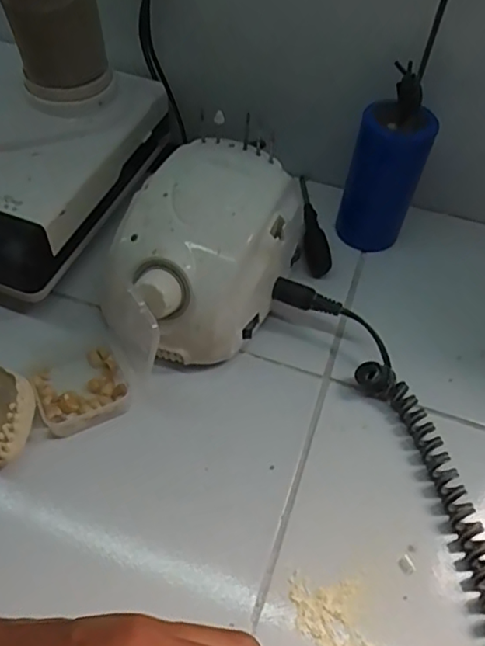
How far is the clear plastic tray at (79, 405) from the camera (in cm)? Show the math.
Edges: (38, 411), (121, 374)
Physical size ≈ 5.7 cm
Apparent size = √((121 − 38)² + (411 − 374)²) = 91 px
Focal length ≈ 570 px
Distance from the camera = focal length × physical size ÷ apparent size = 570 × 5.7 ÷ 91 = 35.7 cm
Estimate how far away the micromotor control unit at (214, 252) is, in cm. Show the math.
Edges: (208, 137), (207, 365)
Physical size ≈ 15.0 cm
Apparent size = √((208 − 207)² + (365 − 137)²) = 228 px
Distance from the camera = focal length × physical size ÷ apparent size = 570 × 15.0 ÷ 228 = 37.5 cm
